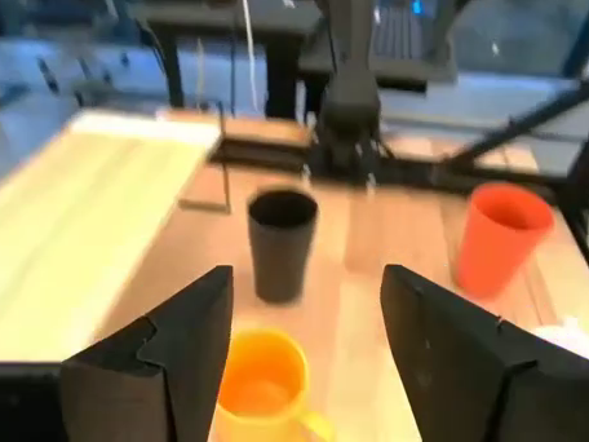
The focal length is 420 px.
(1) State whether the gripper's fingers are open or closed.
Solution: Open, with a gap between them
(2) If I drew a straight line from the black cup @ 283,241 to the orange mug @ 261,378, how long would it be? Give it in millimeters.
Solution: 139 mm
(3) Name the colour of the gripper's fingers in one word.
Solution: Black
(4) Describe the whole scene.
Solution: A gripper with two dark fingers is held over a light wooden surface with a yellow-orange mug, a black cup and a red-orange cup on it. A pale board or panel lies on the left, and part of a white object shows at the right edge. Dark frame-like equipment stands at the back, with a blurry bluish background beyond it.
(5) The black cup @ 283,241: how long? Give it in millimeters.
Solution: 140 mm
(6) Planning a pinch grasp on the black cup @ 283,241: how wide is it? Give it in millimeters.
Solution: 65 mm
